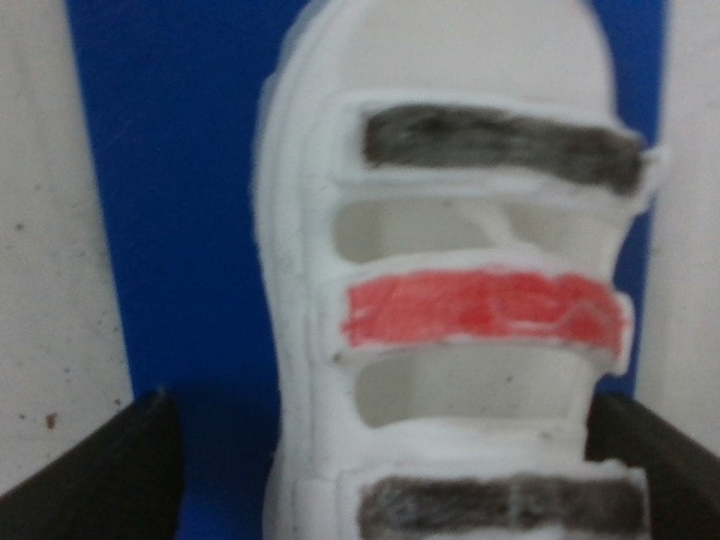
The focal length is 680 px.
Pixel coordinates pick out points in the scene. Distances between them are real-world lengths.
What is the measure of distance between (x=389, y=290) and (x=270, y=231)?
0.03m

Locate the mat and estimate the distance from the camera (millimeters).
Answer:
(188, 195), 111 millimeters

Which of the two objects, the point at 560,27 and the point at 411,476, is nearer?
the point at 411,476

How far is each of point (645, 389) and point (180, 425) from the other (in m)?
0.09

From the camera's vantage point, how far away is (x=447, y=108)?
0.10 meters

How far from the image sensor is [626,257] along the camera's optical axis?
13.3 cm

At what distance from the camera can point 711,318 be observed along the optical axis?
0.14 metres

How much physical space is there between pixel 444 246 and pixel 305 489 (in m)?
0.04

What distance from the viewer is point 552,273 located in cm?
9.7

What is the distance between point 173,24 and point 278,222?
0.03 meters

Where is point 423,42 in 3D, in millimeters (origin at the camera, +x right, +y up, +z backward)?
(10, 35, -107)

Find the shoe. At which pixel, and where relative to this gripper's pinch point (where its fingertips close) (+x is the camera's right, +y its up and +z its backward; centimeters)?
(465,306), offset (1.2, 2.8, 2.6)

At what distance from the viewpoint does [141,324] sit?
11.6 centimetres

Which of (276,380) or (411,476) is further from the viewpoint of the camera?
(276,380)

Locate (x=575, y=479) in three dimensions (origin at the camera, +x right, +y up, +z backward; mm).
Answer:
(28, -28, -91)

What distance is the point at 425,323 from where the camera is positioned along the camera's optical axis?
0.306 ft

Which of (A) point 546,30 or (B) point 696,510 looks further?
(A) point 546,30

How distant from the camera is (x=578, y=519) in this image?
90 mm

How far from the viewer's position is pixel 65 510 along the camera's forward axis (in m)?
0.08
